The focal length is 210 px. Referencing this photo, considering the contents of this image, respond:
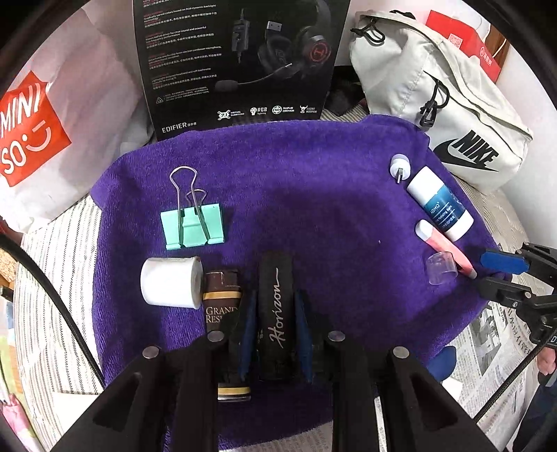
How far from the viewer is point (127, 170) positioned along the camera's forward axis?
13.5cm

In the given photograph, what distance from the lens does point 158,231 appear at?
5.54 inches

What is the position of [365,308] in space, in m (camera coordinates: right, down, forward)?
(0.061, 0.044, 0.129)

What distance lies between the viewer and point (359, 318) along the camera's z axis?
12.6cm

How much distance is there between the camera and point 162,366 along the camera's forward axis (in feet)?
0.201

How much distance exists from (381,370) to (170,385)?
8.0 cm

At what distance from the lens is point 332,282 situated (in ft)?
0.449

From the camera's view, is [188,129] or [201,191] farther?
[188,129]

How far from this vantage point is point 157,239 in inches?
5.42

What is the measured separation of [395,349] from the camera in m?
0.065

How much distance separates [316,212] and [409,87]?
201 mm

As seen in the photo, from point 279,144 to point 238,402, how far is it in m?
0.197

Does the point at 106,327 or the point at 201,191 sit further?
the point at 201,191

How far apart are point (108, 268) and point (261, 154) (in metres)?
0.150

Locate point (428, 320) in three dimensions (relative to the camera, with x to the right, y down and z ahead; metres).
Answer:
(0.120, 0.060, 0.127)

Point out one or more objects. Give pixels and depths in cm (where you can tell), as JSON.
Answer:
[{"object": "Miniso bag", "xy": [41, 118]}, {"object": "small white plug", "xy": [400, 164], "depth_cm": 18.3}, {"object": "mint binder clip", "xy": [192, 225], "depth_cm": 13.2}, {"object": "purple towel", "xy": [313, 195], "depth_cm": 17.1}, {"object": "black headset box", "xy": [236, 63], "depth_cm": 15.1}, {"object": "white spool", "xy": [170, 287], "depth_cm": 10.0}]

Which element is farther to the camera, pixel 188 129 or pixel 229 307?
pixel 188 129

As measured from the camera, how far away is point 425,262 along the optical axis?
151mm
